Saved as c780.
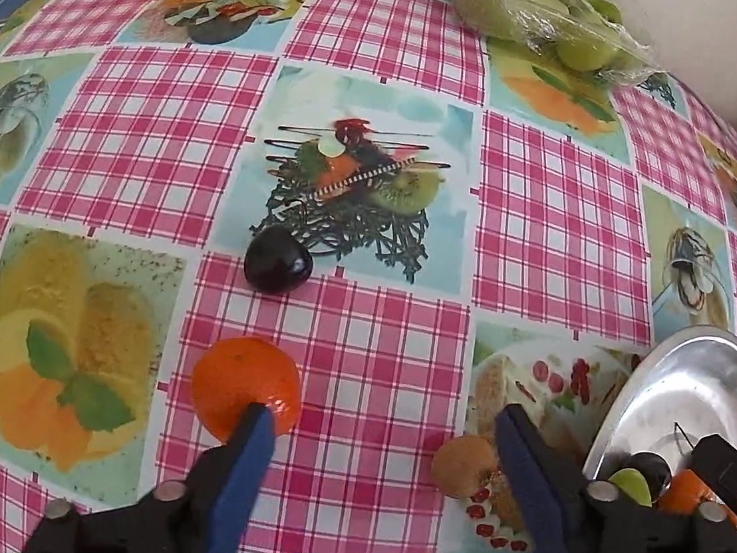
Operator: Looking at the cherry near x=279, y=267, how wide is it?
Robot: About 2.7 cm
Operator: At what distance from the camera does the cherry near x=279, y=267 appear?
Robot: About 15.5 cm
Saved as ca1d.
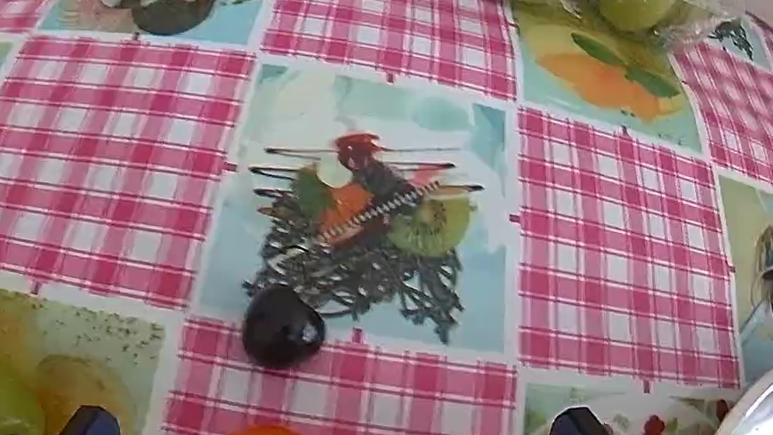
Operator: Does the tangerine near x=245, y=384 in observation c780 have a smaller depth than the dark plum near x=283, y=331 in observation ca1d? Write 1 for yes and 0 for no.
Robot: 1
